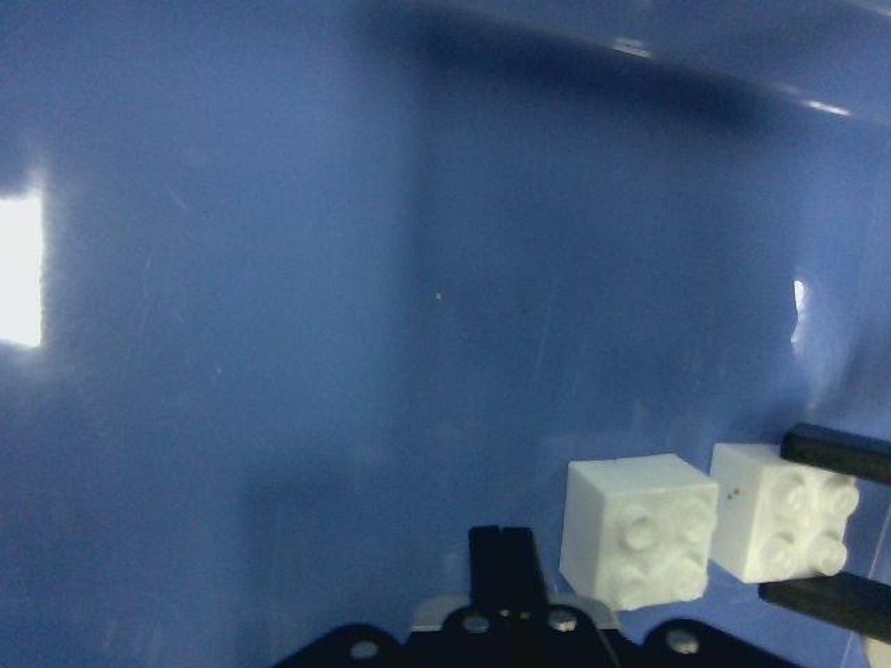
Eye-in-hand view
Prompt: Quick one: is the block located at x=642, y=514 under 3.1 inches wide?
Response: Yes

